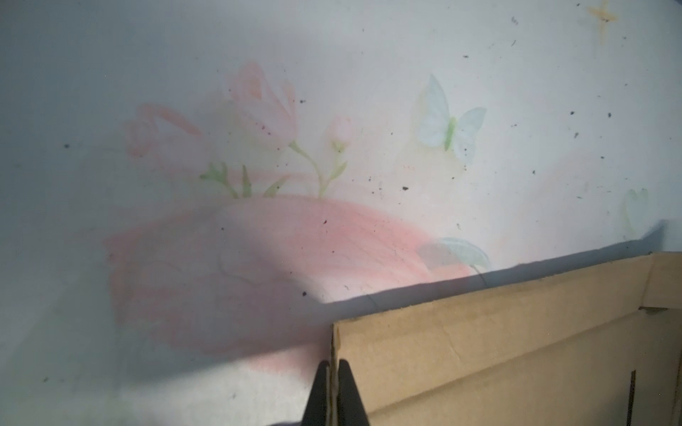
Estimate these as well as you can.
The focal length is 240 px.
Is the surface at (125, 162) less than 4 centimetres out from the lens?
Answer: no
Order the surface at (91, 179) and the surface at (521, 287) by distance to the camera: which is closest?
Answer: the surface at (91, 179)
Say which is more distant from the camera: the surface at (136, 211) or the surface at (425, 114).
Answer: the surface at (425, 114)
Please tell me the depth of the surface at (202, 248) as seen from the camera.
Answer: 9.2 centimetres
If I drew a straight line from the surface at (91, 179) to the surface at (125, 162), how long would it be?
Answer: 1.1 centimetres
